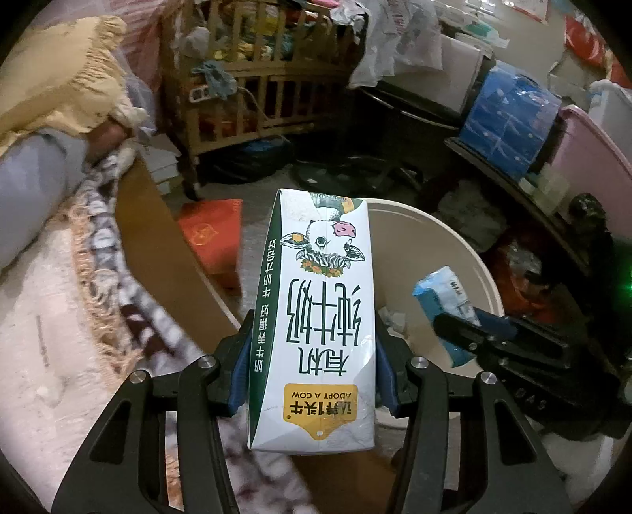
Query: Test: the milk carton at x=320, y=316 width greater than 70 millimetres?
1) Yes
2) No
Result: 2
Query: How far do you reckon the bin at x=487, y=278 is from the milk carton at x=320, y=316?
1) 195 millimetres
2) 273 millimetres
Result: 2
